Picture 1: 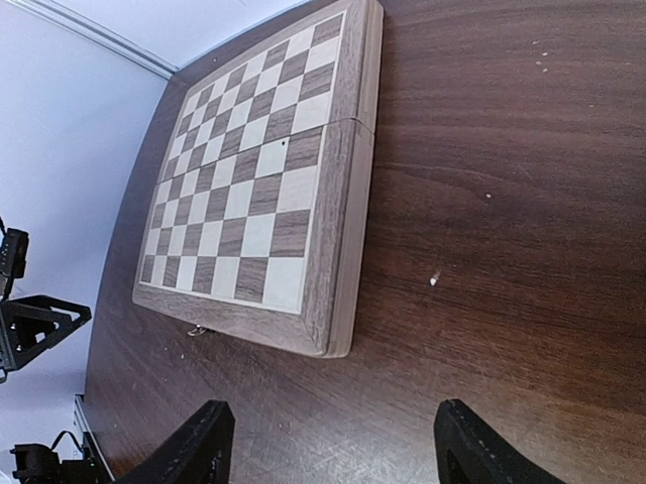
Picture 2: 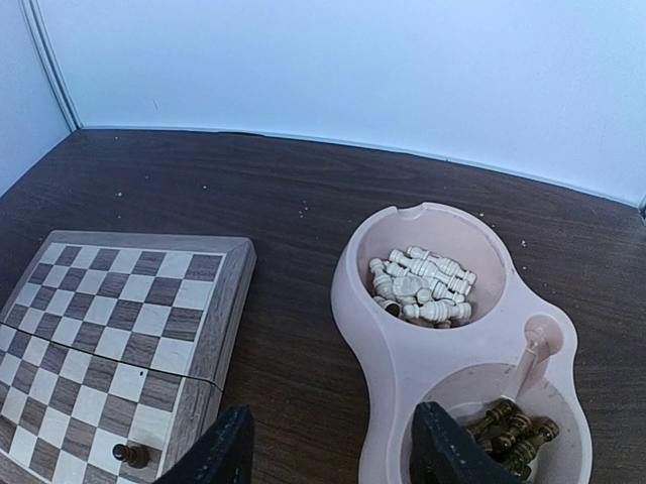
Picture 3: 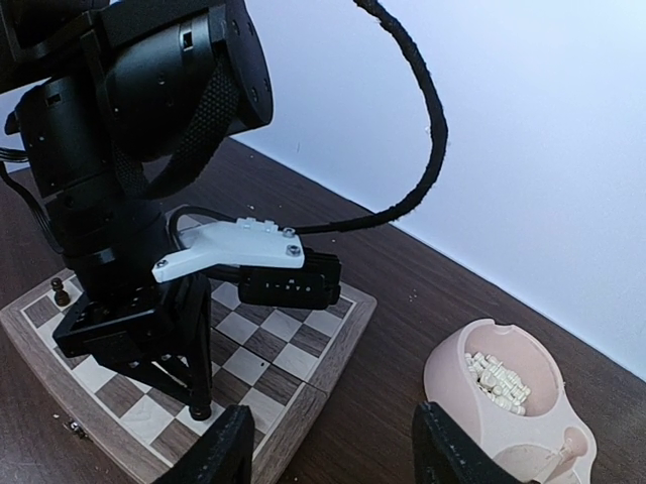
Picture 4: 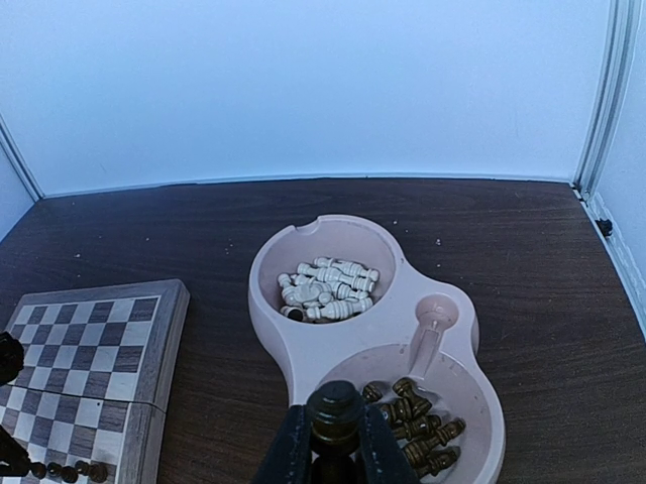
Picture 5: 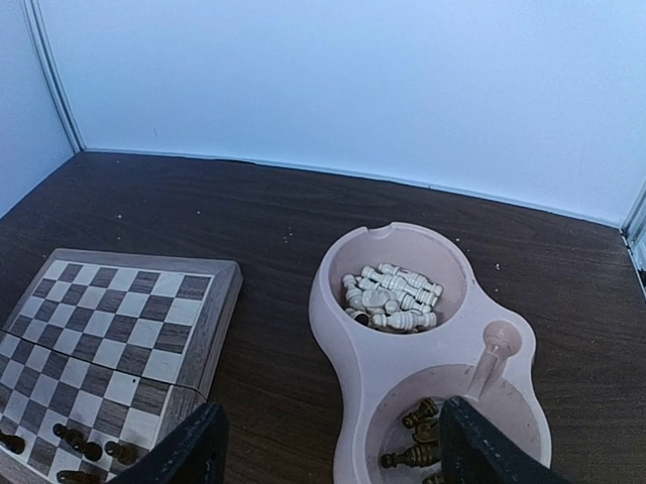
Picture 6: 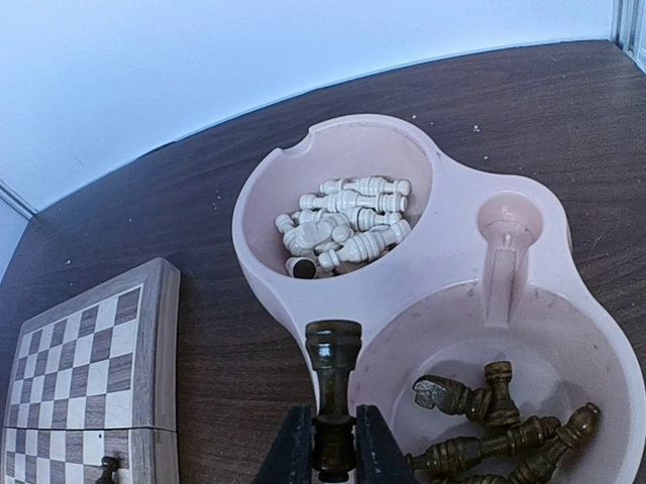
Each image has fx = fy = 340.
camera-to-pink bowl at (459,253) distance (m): 0.15
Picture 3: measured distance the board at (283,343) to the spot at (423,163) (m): 0.40
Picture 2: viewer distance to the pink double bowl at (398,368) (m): 0.20
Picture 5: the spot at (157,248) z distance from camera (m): 0.40
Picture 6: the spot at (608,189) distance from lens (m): 0.18
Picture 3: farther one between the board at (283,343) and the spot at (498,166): spot at (498,166)
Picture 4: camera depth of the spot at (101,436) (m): 0.21
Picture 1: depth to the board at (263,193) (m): 0.24
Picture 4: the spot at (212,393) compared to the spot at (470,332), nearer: spot at (470,332)
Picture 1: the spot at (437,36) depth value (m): 0.21
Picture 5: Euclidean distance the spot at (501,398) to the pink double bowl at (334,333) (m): 0.14
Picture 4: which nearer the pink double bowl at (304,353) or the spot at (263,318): pink double bowl at (304,353)
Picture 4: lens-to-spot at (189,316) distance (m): 0.34
